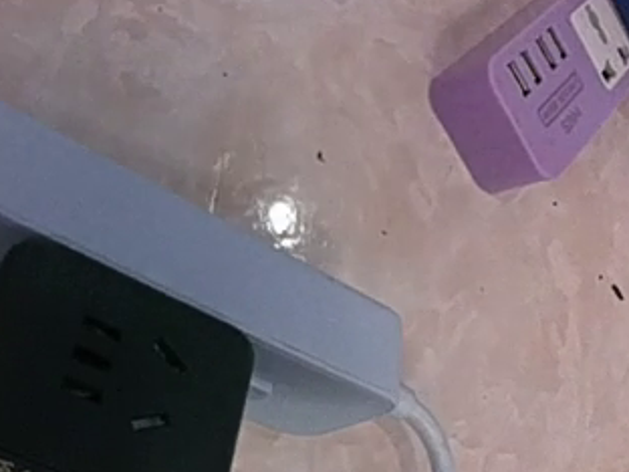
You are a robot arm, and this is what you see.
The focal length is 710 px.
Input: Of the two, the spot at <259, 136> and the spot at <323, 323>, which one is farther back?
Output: the spot at <259, 136>
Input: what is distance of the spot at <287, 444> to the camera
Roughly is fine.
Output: 8 inches
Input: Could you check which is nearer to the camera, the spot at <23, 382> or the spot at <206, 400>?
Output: the spot at <23, 382>
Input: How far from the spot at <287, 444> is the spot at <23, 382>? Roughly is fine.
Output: 4 inches
